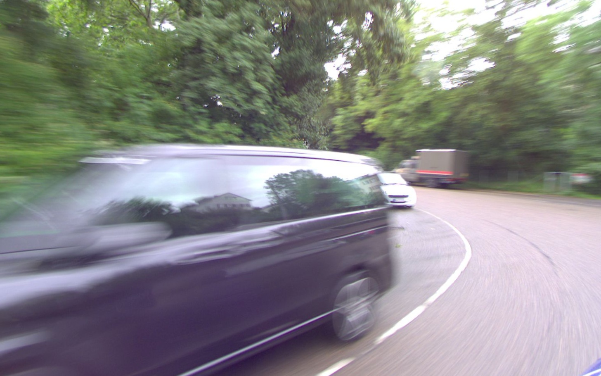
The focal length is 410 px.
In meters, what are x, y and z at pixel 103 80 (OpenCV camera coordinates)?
(-5.57, -2.92, 11.03)

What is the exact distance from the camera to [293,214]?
3.57 metres

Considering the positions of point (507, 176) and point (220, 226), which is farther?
point (507, 176)

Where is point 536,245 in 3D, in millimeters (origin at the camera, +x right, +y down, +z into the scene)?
(5229, 1230, 9776)

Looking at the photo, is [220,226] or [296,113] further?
[296,113]

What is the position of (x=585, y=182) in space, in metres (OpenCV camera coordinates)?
(19.07, -0.40, 29.87)

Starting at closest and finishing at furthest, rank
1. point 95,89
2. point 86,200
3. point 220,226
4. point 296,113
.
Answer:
point 86,200 < point 220,226 < point 95,89 < point 296,113

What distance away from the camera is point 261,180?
13.3 ft

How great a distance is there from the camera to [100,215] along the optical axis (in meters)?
2.28

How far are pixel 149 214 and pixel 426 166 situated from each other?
34714 millimetres

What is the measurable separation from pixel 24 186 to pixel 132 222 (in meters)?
1.01

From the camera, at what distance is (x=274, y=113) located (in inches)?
567

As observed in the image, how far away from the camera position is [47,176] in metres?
3.28

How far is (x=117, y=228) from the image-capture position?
3936 millimetres

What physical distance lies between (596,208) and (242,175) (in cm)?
2143

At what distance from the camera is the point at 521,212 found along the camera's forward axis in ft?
54.0

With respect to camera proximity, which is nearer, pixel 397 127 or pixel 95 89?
pixel 95 89

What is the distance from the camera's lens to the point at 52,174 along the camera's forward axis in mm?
3395

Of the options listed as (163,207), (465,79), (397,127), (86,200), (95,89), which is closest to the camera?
(86,200)

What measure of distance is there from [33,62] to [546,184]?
3444 cm

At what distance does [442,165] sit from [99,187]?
1351 inches

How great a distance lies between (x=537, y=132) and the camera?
1243 inches

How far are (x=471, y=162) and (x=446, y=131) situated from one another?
3.37 m
